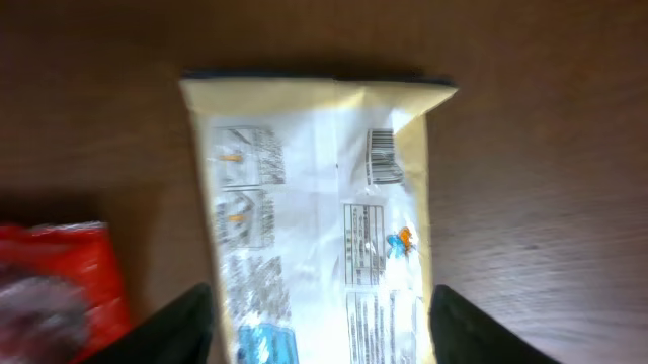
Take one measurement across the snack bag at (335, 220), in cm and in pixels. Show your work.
Physical size ≈ 12.7 cm
Edge pixels: (210, 220), (427, 220)
Size in the image = 427 - 210 = 217 px
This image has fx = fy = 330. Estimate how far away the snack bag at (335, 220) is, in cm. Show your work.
Distance from the camera = focal length * physical size / size in the image = 330 * 12.7 / 217 = 19.3 cm
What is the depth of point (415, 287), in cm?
19.1
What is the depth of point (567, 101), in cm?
17.3
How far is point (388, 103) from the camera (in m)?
0.172
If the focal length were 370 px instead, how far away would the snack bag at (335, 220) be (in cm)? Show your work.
Distance from the camera = focal length * physical size / size in the image = 370 * 12.7 / 217 = 21.7 cm
